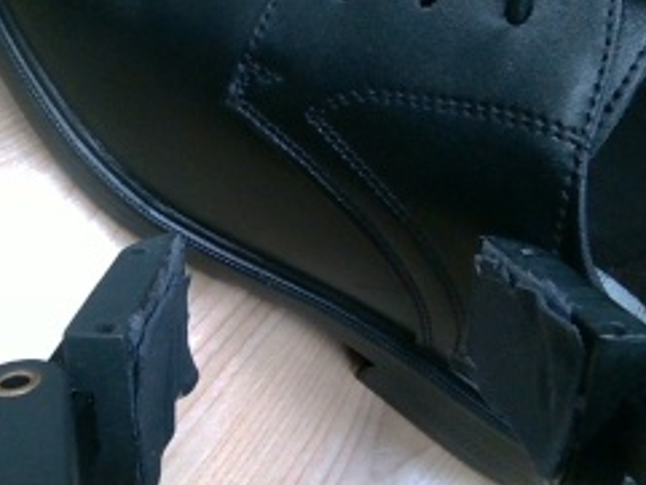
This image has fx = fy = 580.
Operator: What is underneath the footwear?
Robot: A light wood-grain surface
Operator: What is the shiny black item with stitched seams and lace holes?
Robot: It is a black leather dress shoe.
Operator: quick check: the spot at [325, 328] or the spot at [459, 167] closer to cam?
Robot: spot at [459, 167]
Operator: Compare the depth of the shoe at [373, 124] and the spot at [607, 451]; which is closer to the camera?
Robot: spot at [607, 451]
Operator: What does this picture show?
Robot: A close-up from a gripper's camera shows a black leather shoe on a pale wooden surface, with the gripper's two dark jaws at the lower edges.
